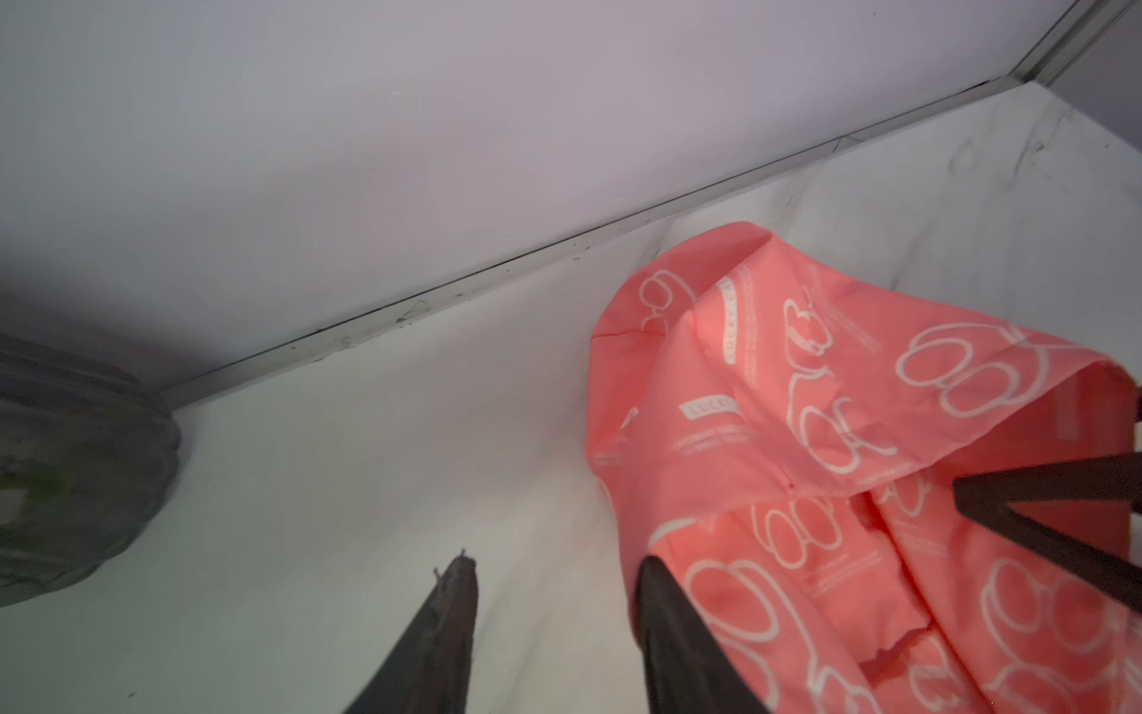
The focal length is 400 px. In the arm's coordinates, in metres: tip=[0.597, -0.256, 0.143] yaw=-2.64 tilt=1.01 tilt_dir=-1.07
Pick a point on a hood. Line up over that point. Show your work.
Hood: at (803, 382)
Going straight down, the gripper lands at: (566, 594)
Offset right in the picture ≈ 0.105 m
Offset up in the picture ≈ 0.073 m
Picture right, in the arm's axes = (cos(yaw), sin(yaw)) = (cos(-2.64), sin(-2.64)) = (-0.877, -0.481)
Picture up, in the arm's axes = (-sin(yaw), cos(yaw)) = (0.481, -0.877)
Move = offset right · picture right + offset up · picture up = 0.105 · (-0.877, -0.481) + 0.073 · (0.481, -0.877) = (-0.057, -0.115) m
Target = tip + move = (0.597, -0.256) + (-0.057, -0.115) = (0.540, -0.371) m
Length of the move = √((-0.057)² + (-0.115)²) = 0.128 m
Lined up to begin with (within 0.02 m)? 0.128 ≥ 0.02, so no
